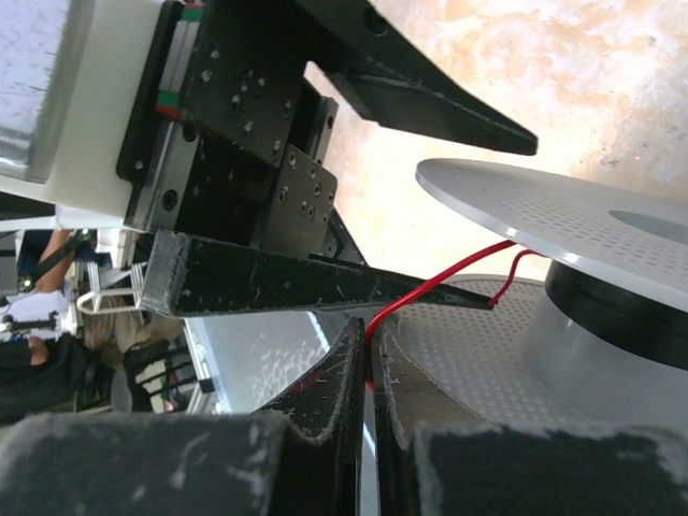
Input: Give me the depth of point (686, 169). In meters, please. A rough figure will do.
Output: 0.24 m
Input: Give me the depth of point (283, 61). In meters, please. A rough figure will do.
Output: 0.15 m
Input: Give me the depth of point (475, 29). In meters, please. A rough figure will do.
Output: 0.35 m
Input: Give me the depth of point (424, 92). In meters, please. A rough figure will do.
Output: 0.16 m
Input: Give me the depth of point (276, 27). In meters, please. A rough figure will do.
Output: 0.14 m
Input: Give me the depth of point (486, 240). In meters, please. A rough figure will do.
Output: 0.35 m
